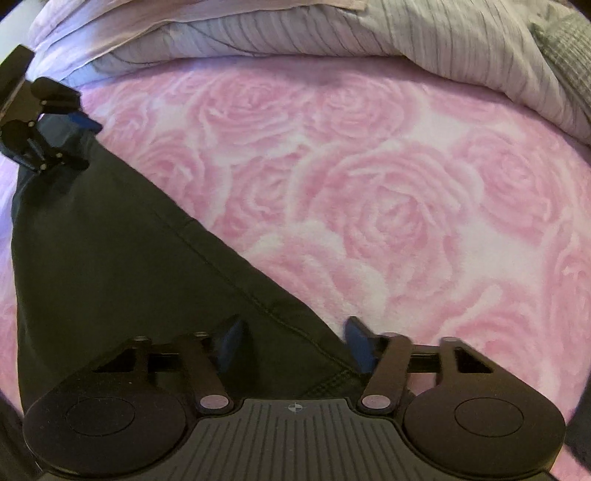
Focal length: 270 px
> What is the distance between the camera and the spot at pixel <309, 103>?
23 centimeters.
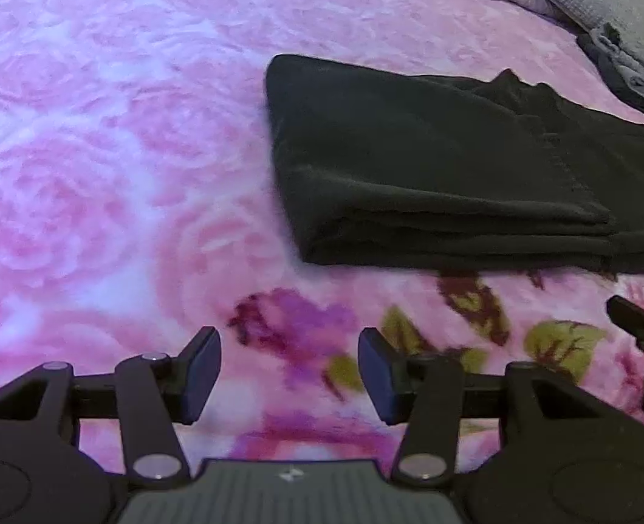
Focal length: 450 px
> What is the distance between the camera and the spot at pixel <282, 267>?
24 centimeters.
